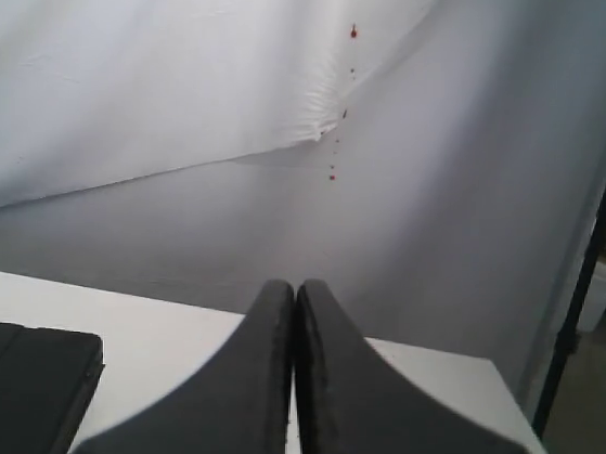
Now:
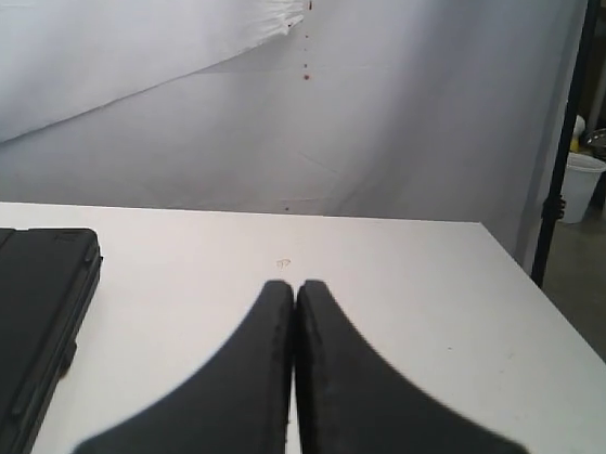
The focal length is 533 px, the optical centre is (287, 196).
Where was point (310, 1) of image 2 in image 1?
[345, 110]
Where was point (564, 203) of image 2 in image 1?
[579, 334]
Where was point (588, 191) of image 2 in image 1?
[603, 300]
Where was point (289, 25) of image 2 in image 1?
[322, 132]
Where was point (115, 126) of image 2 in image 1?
[138, 200]
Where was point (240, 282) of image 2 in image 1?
hidden
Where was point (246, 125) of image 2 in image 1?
[266, 215]
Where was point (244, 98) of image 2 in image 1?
[267, 189]
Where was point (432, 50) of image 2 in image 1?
[457, 168]
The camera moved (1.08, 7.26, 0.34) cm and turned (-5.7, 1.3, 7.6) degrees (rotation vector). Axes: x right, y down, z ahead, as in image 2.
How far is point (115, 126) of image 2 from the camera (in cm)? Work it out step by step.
Match in image 1: (138, 200)
Lens distortion: small
Without the rotation = (138, 200) rotated by (5.7, -1.3, -7.6) degrees = (123, 168)
Disparity in y = 168 − 126 = 42 px
Pixels from centre = 168 − 196 = -28 px
Depth = (focal length × move down − pixels from centre × move ahead) / disparity = (533 × 7.26 − (-28) × 0.34) / 42 = (3869.58 − (-9.52)) / 42 = 3879.1 / 42 = 92.4 cm
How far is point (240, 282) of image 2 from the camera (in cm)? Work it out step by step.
Match in image 1: hidden, so can't triangulate
Depth ≈ 55.7 cm
